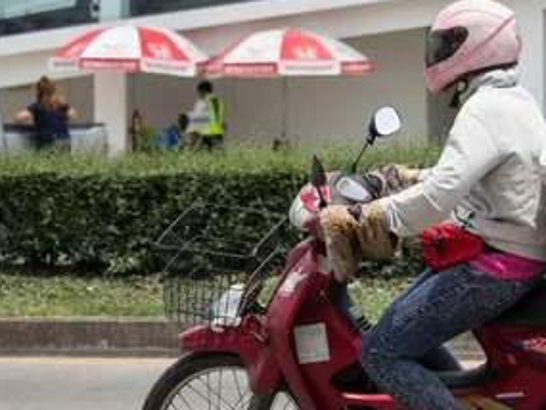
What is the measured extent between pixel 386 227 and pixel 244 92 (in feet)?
83.8

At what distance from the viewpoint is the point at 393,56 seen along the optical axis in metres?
30.6

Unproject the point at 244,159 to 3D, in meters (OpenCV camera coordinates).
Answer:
(-0.23, -0.37, 15.22)

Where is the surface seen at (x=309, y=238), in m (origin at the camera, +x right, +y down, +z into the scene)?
(0.13, 0.12, 6.71)

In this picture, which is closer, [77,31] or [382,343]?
[382,343]

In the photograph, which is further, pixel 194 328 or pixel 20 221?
pixel 20 221

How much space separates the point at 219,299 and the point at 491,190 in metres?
1.10

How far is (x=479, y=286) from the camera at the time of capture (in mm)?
6427

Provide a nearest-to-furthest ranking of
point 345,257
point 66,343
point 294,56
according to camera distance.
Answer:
point 345,257 < point 66,343 < point 294,56

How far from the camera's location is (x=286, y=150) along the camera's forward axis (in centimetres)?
1577

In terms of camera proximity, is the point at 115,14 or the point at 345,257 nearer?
the point at 345,257

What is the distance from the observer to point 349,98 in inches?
1218

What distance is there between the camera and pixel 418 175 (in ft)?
22.1

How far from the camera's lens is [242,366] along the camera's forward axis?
6919 millimetres

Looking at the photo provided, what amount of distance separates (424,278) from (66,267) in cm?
887

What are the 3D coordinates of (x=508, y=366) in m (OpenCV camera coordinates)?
(0.83, 0.57, 6.54)

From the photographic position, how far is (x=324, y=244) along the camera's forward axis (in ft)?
21.5

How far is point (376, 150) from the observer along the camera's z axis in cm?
1556

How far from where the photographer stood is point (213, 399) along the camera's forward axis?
7003mm

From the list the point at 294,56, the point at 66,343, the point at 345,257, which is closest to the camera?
the point at 345,257

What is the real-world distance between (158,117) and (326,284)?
83.5 feet

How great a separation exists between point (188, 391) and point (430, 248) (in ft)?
3.66

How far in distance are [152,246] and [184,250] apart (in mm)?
8326
